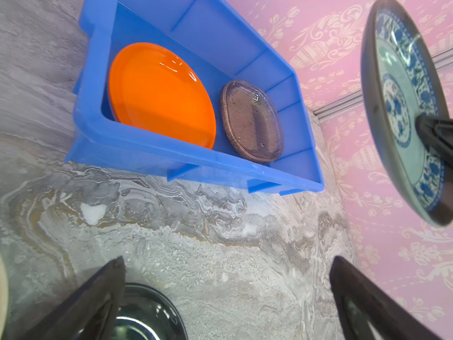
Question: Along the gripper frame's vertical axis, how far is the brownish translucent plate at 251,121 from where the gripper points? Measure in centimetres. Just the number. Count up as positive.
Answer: -5.2

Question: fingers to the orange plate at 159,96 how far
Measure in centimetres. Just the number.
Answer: 21.8

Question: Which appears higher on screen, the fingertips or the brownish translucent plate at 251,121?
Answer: the brownish translucent plate at 251,121

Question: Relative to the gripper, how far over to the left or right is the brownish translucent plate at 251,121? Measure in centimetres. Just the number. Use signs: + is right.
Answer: 4.7

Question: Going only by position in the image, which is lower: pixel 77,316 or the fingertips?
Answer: pixel 77,316

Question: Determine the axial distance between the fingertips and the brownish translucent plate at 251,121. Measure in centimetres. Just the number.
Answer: 31.8

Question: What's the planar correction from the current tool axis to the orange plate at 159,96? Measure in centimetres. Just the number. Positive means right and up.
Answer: (-8.4, 2.2)

